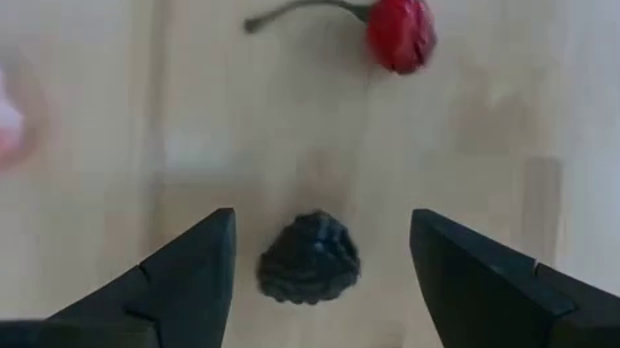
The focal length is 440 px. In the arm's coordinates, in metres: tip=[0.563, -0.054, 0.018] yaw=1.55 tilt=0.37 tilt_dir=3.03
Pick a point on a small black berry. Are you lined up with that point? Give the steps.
Small black berry: at (307, 258)
Going straight down, the gripper lands at: (335, 229)
Error right in the image ~ -0.007 m
Error up in the image ~ -0.007 m
Image right, in the arm's axes = (cos(yaw), sin(yaw)) = (cos(1.55), sin(1.55)) = (0.021, 1.000)
Image up, in the arm's axes = (-sin(yaw), cos(yaw)) = (-1.000, 0.021)
Move = error right * image right + error up * image up = -0.007 * (0.021, 1.000) + (-0.007) * (-1.000, 0.021) = (0.007, -0.007) m
Goal = tip + move = (0.563, -0.054) + (0.007, -0.007) = (0.570, -0.061) m
Length of the move = sqrt(0.007**2 + (-0.007)**2) = 0.010 m
Lined up (within 0.02 m)? 0.010 < 0.02, so yes
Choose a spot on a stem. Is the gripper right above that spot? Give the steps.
Stem: at (323, 3)
Going straight down, the gripper lands at: (335, 229)
Error right in the image ~ -0.002 m
Error up in the image ~ 0.061 m
Image right, in the arm's axes = (cos(yaw), sin(yaw)) = (cos(1.55), sin(1.55)) = (0.021, 1.000)
Image up, in the arm's axes = (-sin(yaw), cos(yaw)) = (-1.000, 0.021)
Move = error right * image right + error up * image up = -0.002 * (0.021, 1.000) + 0.061 * (-1.000, 0.021) = (-0.061, -0.001) m
Goal = tip + move = (0.563, -0.054) + (-0.061, -0.001) = (0.502, -0.055) m
Length of the move = sqrt((-0.061)**2 + (-0.001)**2) = 0.061 m
Lined up (within 0.02 m)? 0.061 >= 0.02, so no
